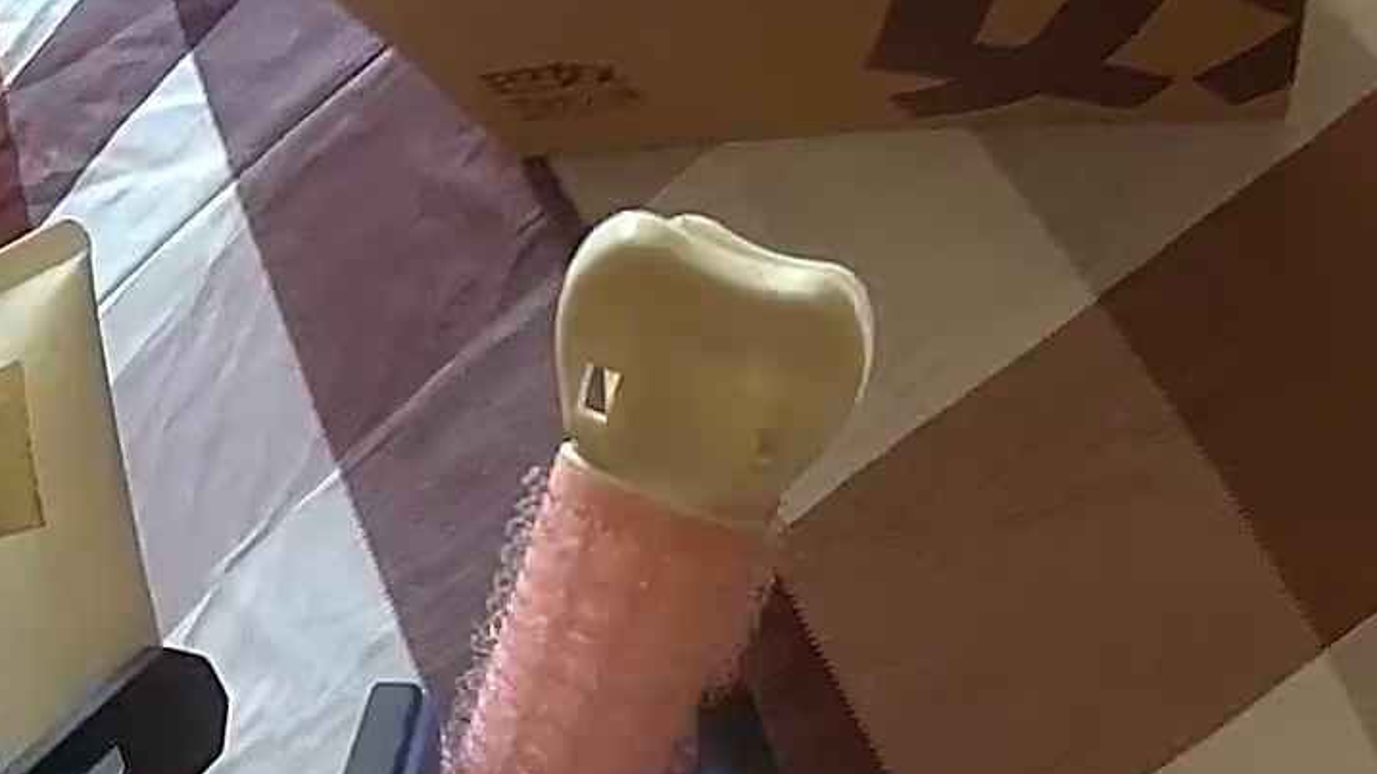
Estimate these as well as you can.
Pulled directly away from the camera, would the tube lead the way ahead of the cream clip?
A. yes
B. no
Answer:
A
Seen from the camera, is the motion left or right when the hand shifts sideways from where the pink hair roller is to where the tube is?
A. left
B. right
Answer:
A
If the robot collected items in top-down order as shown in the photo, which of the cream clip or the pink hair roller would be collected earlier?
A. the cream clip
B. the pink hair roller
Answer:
A
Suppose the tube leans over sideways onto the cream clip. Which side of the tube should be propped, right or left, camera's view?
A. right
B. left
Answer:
A
